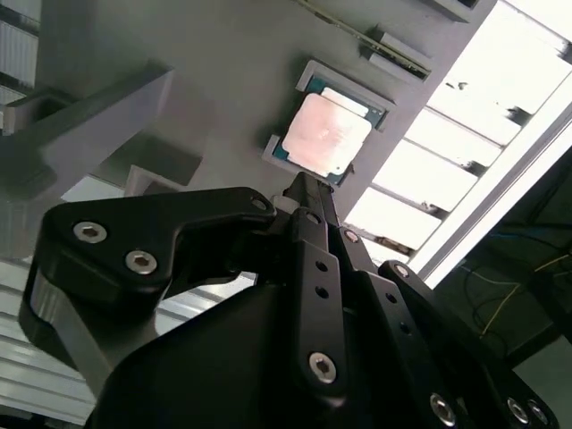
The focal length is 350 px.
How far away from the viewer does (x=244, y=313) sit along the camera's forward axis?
7.7 cm

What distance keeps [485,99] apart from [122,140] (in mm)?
210

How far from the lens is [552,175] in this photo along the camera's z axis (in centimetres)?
106.8

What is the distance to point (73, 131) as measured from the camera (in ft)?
0.40

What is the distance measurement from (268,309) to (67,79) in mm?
211

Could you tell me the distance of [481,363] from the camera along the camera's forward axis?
87 mm

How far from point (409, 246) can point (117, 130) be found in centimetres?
21.8

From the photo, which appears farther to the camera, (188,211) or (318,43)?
(318,43)

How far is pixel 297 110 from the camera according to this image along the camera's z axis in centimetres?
20.3

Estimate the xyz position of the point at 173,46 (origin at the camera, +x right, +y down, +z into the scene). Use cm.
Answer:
(-6.3, -9.5, 20.0)

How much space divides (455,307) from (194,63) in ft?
5.00

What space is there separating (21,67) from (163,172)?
0.10m

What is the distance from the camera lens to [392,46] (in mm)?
173

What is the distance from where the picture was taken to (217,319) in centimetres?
7.2

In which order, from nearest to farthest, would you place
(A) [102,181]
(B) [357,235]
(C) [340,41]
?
(B) [357,235]
(C) [340,41]
(A) [102,181]

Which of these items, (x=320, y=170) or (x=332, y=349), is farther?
(x=320, y=170)

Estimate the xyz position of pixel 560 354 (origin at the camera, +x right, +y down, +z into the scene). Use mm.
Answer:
(1146, 588, 1452)

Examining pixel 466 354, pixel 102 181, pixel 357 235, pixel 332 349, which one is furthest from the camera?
pixel 102 181

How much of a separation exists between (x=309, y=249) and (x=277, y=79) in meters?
0.14

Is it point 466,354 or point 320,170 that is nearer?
point 466,354

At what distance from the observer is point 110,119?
0.15 metres

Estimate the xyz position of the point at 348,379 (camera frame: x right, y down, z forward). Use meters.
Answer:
(0.011, 0.030, 0.063)

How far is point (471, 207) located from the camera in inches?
10.02
